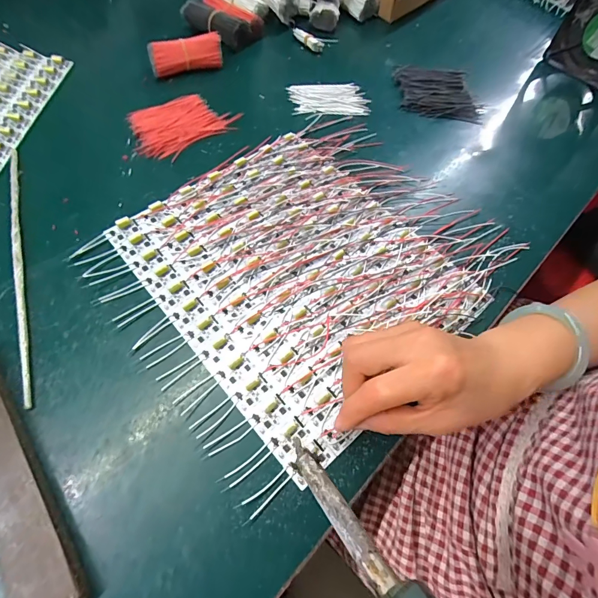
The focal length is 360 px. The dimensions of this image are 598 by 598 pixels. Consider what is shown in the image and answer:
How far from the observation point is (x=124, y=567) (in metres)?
0.229

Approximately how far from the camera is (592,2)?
553 millimetres

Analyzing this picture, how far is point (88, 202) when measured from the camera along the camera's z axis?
366mm

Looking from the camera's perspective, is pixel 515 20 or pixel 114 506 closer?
pixel 114 506

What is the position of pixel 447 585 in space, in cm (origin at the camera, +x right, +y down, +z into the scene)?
(12.6, 24.2, 30.6)

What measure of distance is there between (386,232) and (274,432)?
8.63 inches

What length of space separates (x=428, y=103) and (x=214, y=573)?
1.766 feet

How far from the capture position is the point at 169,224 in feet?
1.166

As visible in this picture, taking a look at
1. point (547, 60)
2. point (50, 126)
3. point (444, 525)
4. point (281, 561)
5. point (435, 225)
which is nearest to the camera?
point (281, 561)

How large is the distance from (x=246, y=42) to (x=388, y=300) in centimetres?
42.4

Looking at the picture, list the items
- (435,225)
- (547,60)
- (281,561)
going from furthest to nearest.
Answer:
(547,60)
(435,225)
(281,561)

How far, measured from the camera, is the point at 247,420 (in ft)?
0.906

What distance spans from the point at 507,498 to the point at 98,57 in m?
0.687

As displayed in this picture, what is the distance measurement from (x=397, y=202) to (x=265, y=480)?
0.981 feet

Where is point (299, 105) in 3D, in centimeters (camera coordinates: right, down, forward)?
(0.0, -24.7, 45.9)

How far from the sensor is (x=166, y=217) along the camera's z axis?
358mm

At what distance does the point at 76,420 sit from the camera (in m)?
0.268

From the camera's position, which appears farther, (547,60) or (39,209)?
(547,60)

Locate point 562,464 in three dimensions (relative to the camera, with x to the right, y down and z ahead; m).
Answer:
(0.171, 0.107, 0.234)

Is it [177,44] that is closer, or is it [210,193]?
[210,193]

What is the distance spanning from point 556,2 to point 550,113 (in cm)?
20.6

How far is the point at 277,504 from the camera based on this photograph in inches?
9.95

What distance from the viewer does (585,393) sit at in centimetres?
25.0
